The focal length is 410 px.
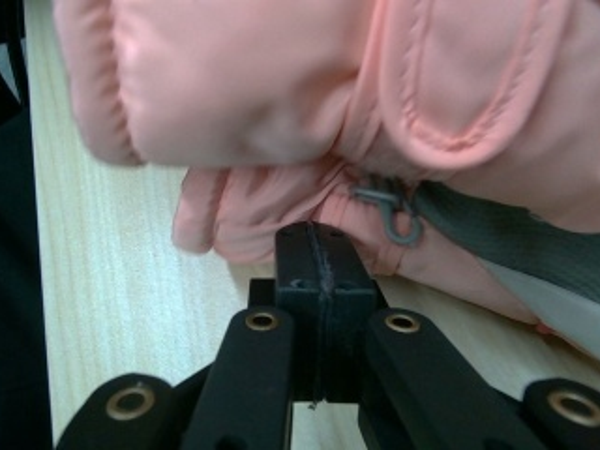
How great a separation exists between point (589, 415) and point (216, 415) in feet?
0.159

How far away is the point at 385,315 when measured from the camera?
0.074 metres

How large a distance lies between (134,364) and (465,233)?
112 mm

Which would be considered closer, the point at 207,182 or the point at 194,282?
the point at 207,182

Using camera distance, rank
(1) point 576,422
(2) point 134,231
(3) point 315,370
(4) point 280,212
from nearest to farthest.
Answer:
(1) point 576,422, (3) point 315,370, (4) point 280,212, (2) point 134,231

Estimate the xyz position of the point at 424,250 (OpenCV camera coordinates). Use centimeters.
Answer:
(3.4, 0.7, 11.5)

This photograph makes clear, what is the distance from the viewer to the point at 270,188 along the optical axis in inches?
3.86

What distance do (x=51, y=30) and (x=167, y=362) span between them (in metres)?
0.201

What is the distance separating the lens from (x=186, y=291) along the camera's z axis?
0.455 feet

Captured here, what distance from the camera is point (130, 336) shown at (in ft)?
0.443

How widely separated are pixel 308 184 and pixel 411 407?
0.058 m

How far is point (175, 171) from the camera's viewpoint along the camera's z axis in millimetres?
161

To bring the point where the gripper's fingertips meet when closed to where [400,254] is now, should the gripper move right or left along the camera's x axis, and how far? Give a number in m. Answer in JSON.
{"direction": "right", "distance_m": 0.028}

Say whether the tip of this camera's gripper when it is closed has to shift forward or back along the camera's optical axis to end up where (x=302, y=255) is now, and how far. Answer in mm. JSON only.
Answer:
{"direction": "back", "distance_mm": 24}

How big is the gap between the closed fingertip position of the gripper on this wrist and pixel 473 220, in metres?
0.054

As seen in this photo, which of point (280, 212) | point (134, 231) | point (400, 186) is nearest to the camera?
point (280, 212)

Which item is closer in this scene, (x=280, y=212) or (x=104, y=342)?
(x=280, y=212)

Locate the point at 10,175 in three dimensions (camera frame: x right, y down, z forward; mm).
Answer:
(-200, -34, 264)

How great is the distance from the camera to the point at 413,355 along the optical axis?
0.063 metres

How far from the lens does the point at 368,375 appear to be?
7.3 cm

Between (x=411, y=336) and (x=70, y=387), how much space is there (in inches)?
4.72

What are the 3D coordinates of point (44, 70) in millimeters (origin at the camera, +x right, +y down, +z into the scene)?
(-135, -82, 204)

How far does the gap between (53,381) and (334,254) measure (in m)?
0.111

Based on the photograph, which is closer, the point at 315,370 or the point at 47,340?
the point at 315,370

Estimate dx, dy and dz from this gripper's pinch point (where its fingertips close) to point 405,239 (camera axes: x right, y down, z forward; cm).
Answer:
(3.0, -0.5, 0.3)

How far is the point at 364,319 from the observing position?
0.253 feet

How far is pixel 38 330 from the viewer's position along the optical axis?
8.42 inches
